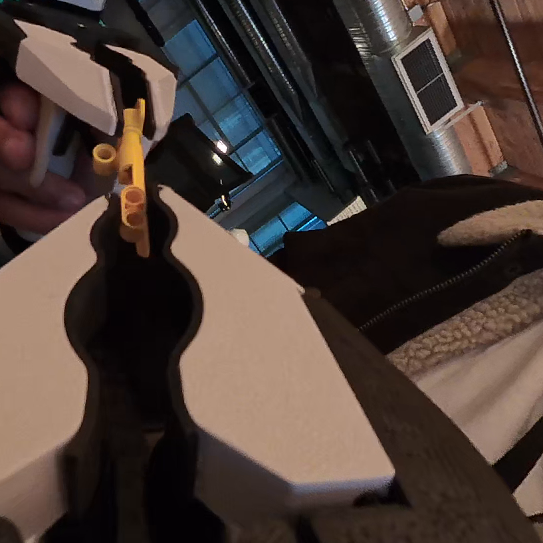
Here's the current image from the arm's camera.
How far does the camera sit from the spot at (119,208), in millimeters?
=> 117
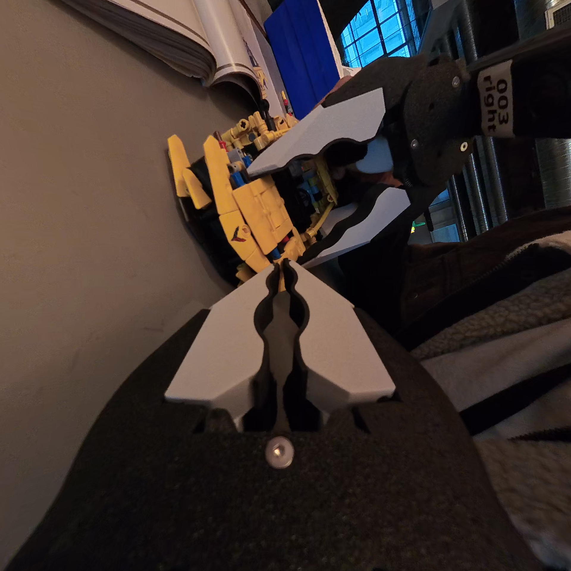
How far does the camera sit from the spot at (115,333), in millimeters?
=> 93
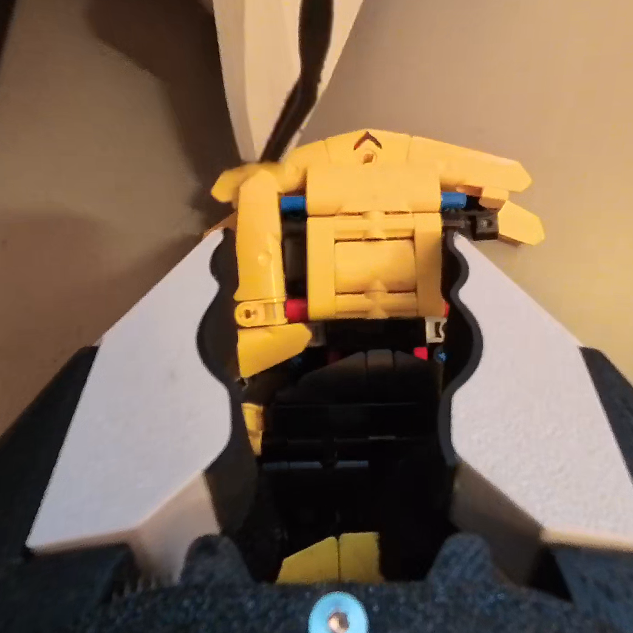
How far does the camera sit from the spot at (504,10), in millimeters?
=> 170
